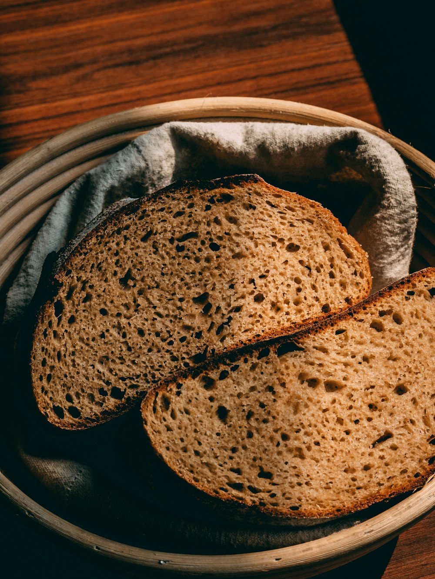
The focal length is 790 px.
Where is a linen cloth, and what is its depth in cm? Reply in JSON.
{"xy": [142, 172], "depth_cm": 40.1}
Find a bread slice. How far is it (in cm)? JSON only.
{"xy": [184, 289], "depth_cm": 36.8}
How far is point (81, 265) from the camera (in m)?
0.371
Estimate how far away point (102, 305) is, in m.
0.367
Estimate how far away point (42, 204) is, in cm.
41.4
